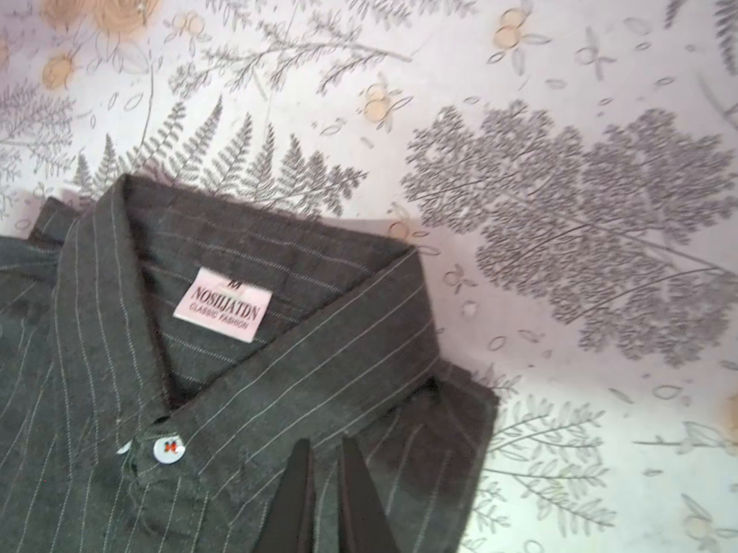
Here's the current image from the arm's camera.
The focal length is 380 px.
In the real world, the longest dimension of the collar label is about 3 centimeters.
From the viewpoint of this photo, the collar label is 15 centimeters away.
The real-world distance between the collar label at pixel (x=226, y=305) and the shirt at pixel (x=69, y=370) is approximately 7 centimeters.
